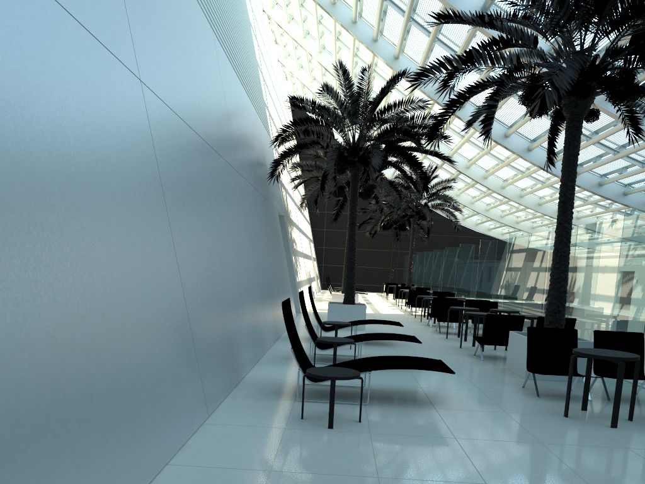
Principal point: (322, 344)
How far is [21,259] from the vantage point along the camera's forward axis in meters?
2.73

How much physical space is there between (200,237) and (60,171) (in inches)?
124

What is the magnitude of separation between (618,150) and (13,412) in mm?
18700

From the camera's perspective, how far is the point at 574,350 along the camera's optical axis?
6.30 m

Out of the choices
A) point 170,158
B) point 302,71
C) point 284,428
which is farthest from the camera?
point 302,71

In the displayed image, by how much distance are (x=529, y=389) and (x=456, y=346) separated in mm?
4307

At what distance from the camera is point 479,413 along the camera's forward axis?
630cm

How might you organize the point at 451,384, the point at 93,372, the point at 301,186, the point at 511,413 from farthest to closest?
the point at 301,186
the point at 451,384
the point at 511,413
the point at 93,372

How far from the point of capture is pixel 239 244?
8.92m

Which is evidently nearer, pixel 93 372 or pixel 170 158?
pixel 93 372

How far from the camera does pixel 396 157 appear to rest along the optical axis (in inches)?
556

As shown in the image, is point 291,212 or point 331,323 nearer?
point 331,323

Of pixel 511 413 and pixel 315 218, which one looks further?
pixel 315 218

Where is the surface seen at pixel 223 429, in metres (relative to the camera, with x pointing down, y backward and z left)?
(0.80, -5.19, 0.93)

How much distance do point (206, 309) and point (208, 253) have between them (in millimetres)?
903

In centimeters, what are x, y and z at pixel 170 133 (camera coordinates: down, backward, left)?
(-226, -588, 163)

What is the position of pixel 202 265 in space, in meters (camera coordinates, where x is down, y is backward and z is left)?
(-0.91, -6.33, 1.38)

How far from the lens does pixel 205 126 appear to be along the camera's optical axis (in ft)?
25.6

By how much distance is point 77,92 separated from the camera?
3719mm

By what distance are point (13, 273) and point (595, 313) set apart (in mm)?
9796

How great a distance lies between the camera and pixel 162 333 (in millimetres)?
4596

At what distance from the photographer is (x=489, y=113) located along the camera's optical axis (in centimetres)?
751

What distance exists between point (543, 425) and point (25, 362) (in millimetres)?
5101
